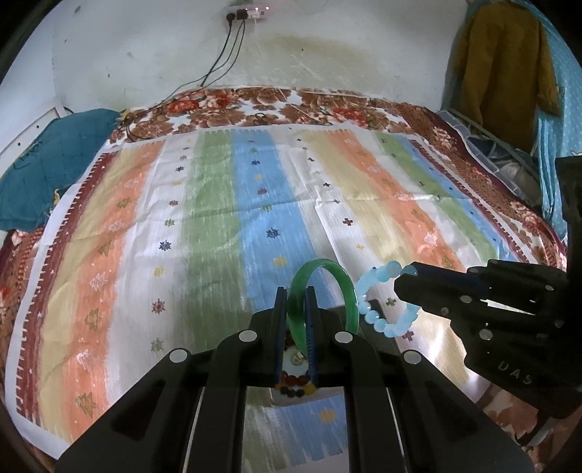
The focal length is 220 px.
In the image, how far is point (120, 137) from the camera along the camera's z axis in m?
0.575

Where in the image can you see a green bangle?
[338, 280]

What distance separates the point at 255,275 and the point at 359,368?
27.2cm

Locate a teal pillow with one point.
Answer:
(47, 160)

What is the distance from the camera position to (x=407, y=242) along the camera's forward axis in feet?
1.308

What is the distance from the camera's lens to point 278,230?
15.15 inches

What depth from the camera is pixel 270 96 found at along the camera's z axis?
785 millimetres

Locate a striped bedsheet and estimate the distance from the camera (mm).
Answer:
(255,204), 423 mm

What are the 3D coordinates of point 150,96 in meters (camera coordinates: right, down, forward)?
(-0.628, -0.622, 0.666)

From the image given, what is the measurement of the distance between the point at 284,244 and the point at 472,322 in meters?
0.309

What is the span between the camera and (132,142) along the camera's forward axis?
572mm

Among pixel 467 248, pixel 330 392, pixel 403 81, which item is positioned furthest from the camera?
pixel 403 81

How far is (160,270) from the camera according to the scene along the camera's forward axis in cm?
29.6

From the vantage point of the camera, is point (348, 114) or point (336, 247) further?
point (348, 114)

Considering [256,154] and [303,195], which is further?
[256,154]

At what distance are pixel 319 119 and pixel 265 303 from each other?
0.724 metres

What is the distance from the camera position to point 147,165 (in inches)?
18.79

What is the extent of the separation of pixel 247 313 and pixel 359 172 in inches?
17.34

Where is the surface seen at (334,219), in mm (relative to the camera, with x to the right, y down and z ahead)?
(74, -38, 409)

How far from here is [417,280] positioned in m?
0.117
